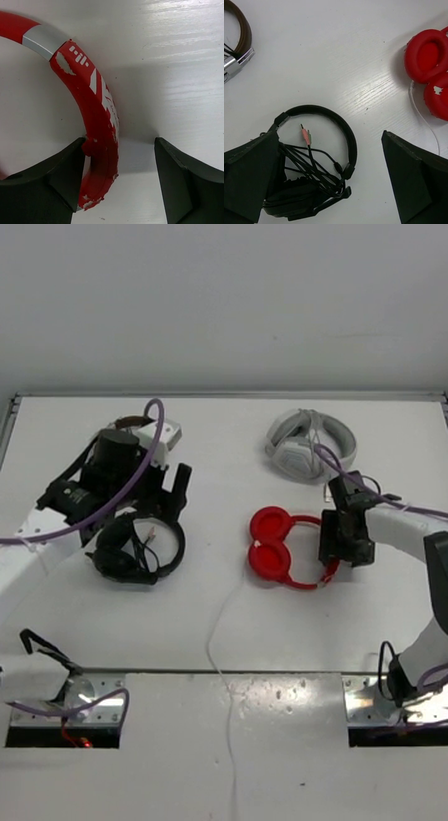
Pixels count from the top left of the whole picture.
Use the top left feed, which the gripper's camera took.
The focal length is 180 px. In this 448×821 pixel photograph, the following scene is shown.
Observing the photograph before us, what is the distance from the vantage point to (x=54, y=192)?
0.08 meters

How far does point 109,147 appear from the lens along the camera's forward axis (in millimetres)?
113

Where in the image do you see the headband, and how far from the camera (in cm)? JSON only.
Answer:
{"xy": [96, 102], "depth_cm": 9.9}

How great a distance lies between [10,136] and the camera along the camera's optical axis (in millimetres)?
152

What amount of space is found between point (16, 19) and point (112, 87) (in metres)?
0.07

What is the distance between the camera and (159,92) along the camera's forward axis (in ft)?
0.42

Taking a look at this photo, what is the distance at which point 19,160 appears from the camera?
0.17m

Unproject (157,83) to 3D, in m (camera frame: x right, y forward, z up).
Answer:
(0.031, 0.124, 0.019)

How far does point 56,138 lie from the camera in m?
0.15

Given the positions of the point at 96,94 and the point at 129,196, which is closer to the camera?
the point at 96,94

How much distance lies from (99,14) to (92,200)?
132 mm

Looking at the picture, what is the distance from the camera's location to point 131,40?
11.1cm

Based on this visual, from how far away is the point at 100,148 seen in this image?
11.4 centimetres

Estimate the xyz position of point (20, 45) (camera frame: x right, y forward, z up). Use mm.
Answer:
(-56, 116, 41)

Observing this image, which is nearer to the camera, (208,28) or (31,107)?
(208,28)

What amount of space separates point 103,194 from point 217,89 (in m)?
0.11

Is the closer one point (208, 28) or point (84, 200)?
point (208, 28)

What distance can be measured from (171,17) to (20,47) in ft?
0.30
